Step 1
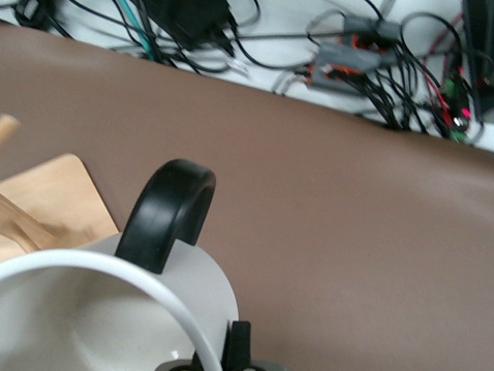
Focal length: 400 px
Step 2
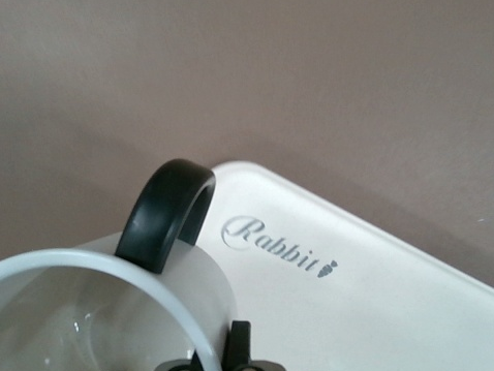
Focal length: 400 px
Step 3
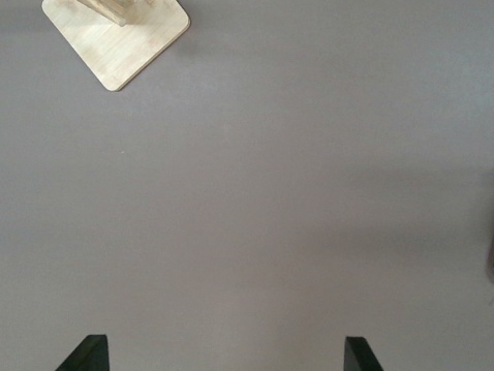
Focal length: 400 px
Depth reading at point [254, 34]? approximately 58.6 centimetres
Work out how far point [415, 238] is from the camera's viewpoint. approximately 60.9 centimetres
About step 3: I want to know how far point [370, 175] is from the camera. approximately 60.1 centimetres
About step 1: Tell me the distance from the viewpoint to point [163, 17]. approximately 55.2 centimetres
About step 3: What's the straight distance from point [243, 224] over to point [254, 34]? approximately 28.1 centimetres
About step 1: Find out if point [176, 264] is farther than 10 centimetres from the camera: yep
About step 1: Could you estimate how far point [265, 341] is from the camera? approximately 47.9 centimetres
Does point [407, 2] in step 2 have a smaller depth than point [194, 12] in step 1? yep
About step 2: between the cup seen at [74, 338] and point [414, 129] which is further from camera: point [414, 129]
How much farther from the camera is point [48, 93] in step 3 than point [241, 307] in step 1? 14.1 centimetres
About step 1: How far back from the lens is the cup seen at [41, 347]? approximately 16.0 centimetres
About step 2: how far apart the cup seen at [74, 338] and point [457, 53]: approximately 28.6 centimetres
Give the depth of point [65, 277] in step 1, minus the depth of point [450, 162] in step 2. -11.7 centimetres
